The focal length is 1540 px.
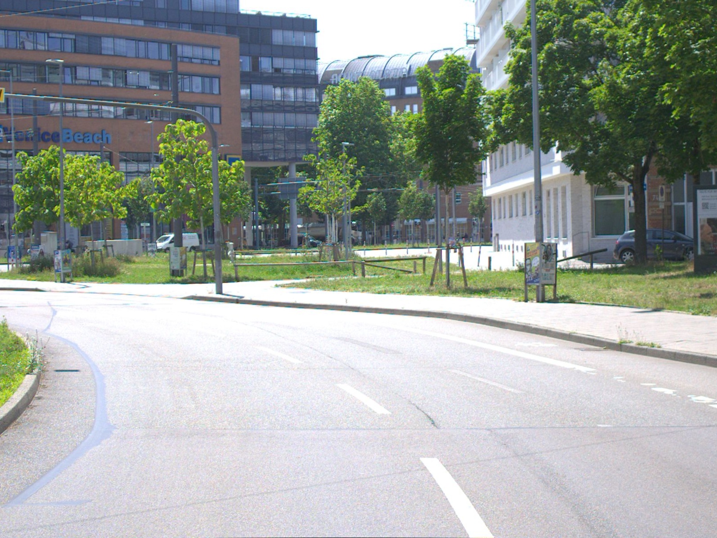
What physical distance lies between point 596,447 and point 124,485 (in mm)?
3911

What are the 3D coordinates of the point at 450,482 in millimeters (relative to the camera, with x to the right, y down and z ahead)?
(588, 1363, 9881)

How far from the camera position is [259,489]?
376 inches

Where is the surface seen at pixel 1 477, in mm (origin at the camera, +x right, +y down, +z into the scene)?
(-2299, 1331, 9852)

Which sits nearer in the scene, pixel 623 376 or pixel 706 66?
pixel 623 376

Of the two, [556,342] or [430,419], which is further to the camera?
[556,342]

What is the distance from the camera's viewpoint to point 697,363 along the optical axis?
2036 centimetres

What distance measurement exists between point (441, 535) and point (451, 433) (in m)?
4.42

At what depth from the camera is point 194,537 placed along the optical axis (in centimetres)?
799

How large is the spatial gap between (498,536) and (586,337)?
1661 cm

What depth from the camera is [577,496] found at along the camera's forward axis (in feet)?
30.7

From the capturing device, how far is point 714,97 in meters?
31.4

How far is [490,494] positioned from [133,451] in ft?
9.84

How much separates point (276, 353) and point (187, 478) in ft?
37.5

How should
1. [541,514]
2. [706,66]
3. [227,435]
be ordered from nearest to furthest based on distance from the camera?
[541,514] < [227,435] < [706,66]

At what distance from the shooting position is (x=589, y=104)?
51239 mm

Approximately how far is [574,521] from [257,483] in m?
2.25

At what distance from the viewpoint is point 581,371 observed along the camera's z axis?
19.1m

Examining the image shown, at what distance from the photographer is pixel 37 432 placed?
12.4 m

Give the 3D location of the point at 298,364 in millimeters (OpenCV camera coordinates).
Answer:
(-765, 1219, 19652)

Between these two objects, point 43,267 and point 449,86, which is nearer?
point 449,86

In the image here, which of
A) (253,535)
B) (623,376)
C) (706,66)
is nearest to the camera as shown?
(253,535)

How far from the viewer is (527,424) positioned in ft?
43.2
